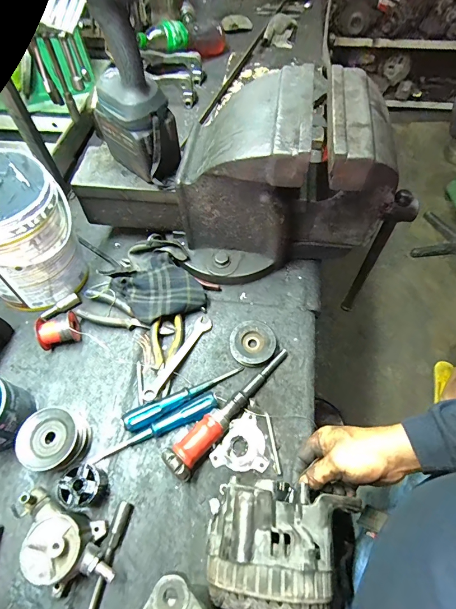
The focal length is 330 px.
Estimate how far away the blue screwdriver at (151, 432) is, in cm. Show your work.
Edge pixels: (91, 465), (215, 394)
Actual size parallel to the image plane ≈ 21.0 cm
Size in the image = √((215 - 91)² + (465 - 394)²) = 143 px
Depth = focal length × actual size / size in the image = 330 × 21.0 / 143 = 48.5 cm
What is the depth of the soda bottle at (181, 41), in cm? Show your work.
Edge pixels: (136, 34), (226, 42)
Actual size parallel to the image plane ≈ 25.4 cm
Size in the image = √((226 - 136)² + (42 - 34)²) = 90 px
Depth = focal length × actual size / size in the image = 330 × 25.4 / 90 = 93.1 cm
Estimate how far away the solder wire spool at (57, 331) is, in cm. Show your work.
Edge pixels: (36, 336), (79, 326)
Actual size parallel to the image plane ≈ 7.5 cm
Size in the image = √((79 - 36)² + (336 - 326)²) = 44 px
Depth = focal length × actual size / size in the image = 330 × 7.5 / 44 = 56.2 cm
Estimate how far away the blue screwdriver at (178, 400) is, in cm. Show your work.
Edge pixels: (128, 431), (240, 367)
Actual size parallel to the image plane ≈ 19.7 cm
Size in the image = √((240 - 128)² + (431 - 367)²) = 129 px
Depth = focal length × actual size / size in the image = 330 × 19.7 / 129 = 50.4 cm
